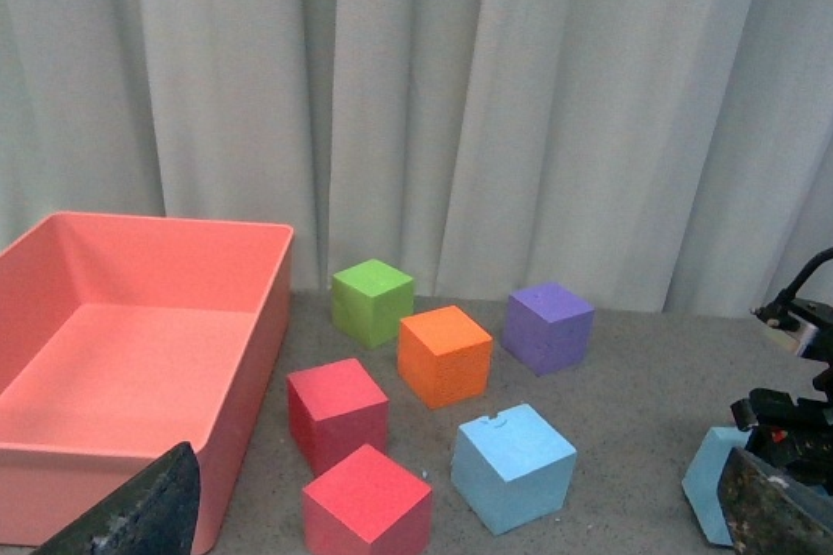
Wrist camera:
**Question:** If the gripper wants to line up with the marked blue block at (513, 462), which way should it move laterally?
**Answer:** right

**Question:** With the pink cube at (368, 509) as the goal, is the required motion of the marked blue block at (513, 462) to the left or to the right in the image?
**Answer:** left

